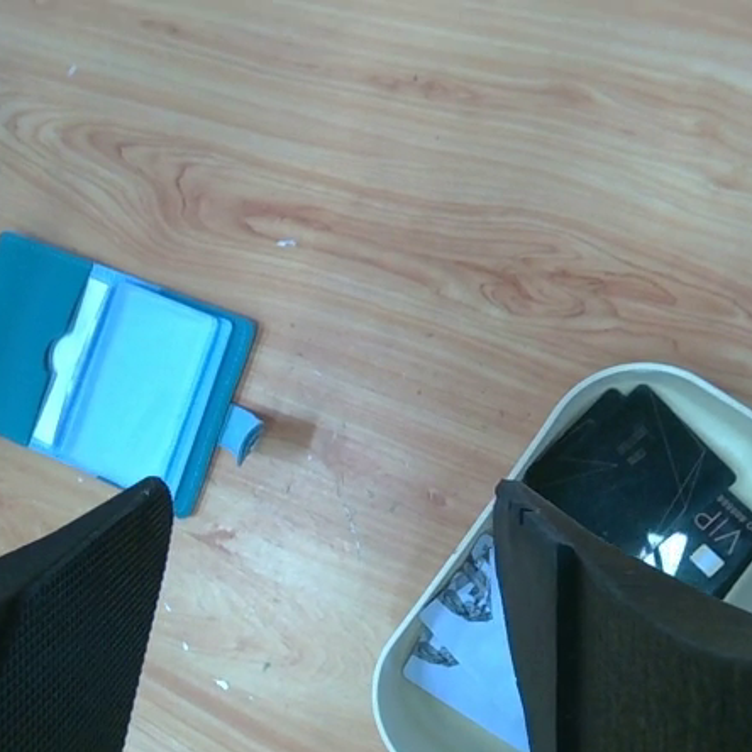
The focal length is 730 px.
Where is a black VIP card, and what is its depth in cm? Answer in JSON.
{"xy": [629, 470], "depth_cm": 29.6}
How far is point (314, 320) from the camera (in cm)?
35.3
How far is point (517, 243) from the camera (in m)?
0.329
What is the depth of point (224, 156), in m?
0.370
